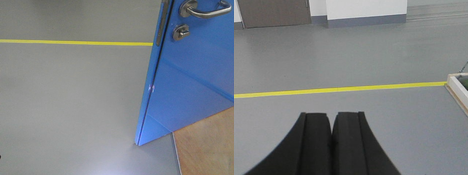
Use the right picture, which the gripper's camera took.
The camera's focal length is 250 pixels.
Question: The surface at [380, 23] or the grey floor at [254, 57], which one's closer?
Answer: The closer one is the grey floor at [254, 57].

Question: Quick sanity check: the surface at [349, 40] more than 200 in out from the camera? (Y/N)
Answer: N

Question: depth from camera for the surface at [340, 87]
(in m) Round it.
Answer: The camera is 1.78 m from the surface at [340, 87].

